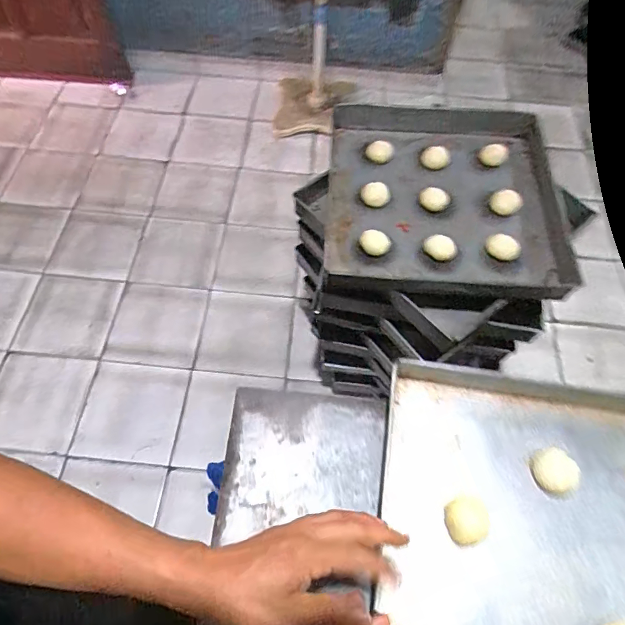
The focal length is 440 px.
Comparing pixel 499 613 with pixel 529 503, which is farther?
pixel 529 503

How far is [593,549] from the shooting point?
21.51 inches

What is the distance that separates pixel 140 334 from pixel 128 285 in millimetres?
188

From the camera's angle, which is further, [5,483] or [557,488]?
[557,488]

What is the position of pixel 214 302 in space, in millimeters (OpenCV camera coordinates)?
(-337, -33, 1533)

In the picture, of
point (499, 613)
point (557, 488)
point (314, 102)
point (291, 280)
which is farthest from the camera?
point (314, 102)

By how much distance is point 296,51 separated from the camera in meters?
2.068

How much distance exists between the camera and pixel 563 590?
0.528m

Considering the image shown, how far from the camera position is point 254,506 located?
0.557m

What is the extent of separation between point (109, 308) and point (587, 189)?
1860mm

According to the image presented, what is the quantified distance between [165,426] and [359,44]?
5.920 feet

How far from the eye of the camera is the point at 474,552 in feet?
1.811

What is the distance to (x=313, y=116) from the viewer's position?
6.364 ft

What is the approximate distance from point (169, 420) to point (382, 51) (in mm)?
1844

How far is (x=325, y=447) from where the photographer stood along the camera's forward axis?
0.598 m

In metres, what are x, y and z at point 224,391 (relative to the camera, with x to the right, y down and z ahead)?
(-0.271, 0.244, 1.372)

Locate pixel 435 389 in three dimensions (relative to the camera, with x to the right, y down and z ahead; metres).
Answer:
(0.174, 0.109, 0.628)

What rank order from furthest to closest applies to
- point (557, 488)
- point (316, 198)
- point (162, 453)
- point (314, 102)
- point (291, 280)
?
point (314, 102) > point (291, 280) > point (162, 453) > point (316, 198) > point (557, 488)

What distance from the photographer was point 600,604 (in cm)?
51.9

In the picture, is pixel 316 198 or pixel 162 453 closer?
pixel 316 198

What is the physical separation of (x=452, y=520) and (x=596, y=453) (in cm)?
22.0

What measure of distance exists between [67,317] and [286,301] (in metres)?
0.754

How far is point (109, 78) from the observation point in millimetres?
2032
